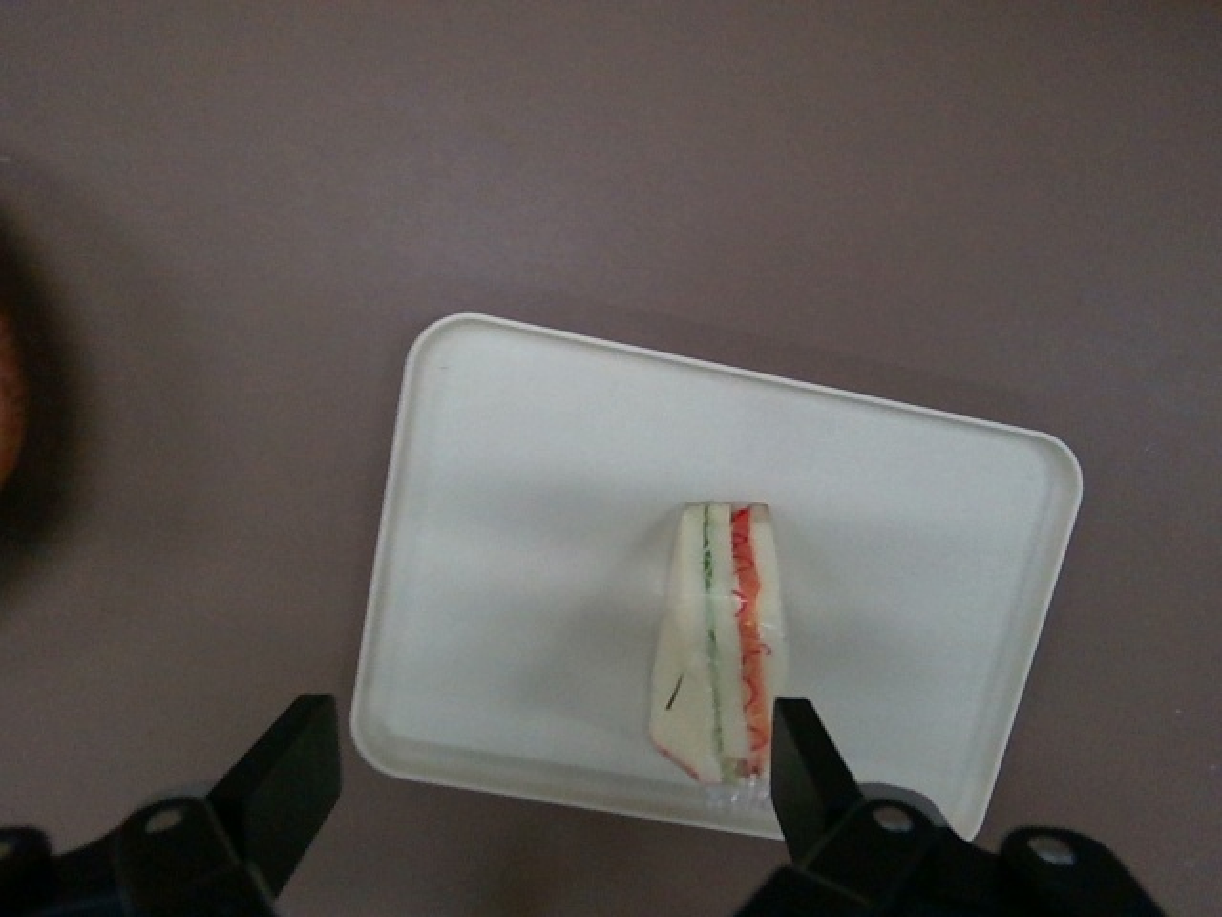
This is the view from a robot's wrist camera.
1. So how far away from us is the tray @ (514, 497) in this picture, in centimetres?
40.9
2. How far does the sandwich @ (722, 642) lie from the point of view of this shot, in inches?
14.1
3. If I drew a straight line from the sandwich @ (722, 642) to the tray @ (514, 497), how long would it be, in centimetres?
13.7
